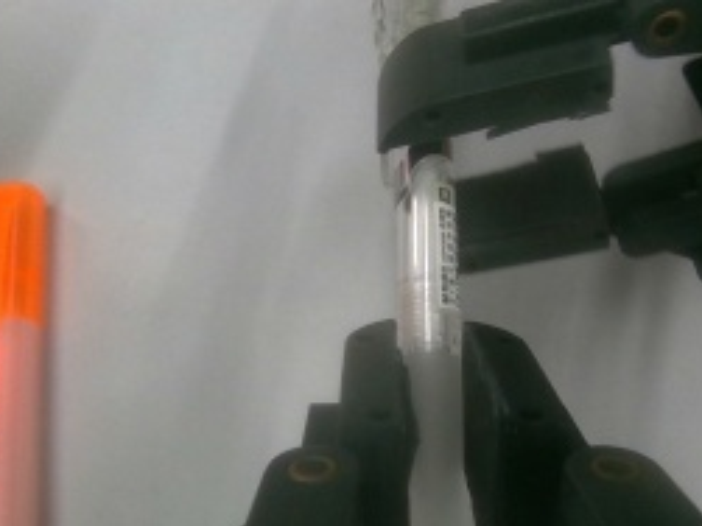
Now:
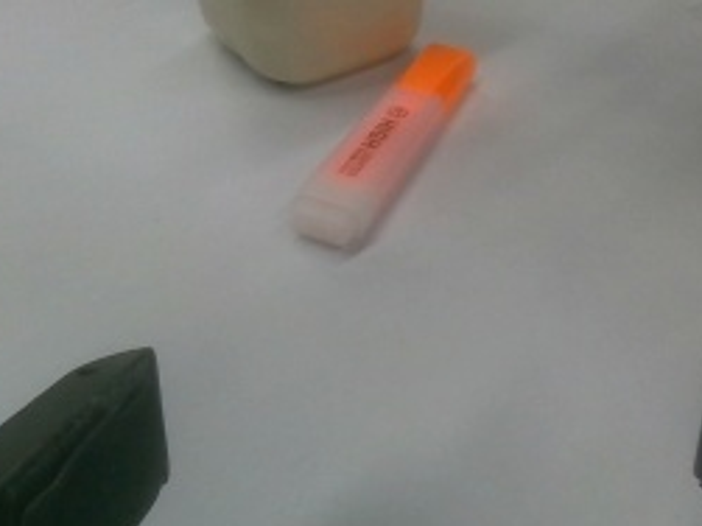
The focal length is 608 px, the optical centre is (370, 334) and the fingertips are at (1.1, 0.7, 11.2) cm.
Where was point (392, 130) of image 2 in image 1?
out of view
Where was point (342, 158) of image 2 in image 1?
out of view
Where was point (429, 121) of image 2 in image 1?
[22, 373]
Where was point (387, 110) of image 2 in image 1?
out of view
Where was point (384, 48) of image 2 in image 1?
out of view
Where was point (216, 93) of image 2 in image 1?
out of view
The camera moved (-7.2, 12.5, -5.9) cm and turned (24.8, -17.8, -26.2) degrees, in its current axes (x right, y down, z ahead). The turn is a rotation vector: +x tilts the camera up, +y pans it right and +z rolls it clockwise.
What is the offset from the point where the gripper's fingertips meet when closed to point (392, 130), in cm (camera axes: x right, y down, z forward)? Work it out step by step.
In image 1: out of view, so can't triangulate
Depth ≈ 21.2 cm
Right of the camera = (x − centre x) × depth / focal length = (392 − 370) × 21.2 / 608 = 0.8 cm
Down from the camera = (y − centre y) × depth / focal length = (130 − 334) × 21.2 / 608 = -7.1 cm
From the fingertips = (right, down, depth) − fingertips = (0.8, -7.1, 21.2) − (1.1, 0.7, 11.2) = (-0.3, -7.8, 10.0) cm
Is that point where the fingertips would close? no
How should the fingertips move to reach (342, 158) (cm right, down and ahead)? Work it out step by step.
In image 1: out of view, so can't triangulate
Depth ≈ 20.1 cm
Right of the camera = (x − centre x) × depth / focal length = (342 − 370) × 20.1 / 608 = -0.9 cm
Down from the camera = (y − centre y) × depth / focal length = (158 − 334) × 20.1 / 608 = -5.8 cm
From the fingertips = (right, down, depth) − fingertips = (-0.9, -5.8, 20.1) − (1.1, 0.7, 11.2) = (-2.0, -6.5, 8.9) cm
Is that point where the fingertips would close? no
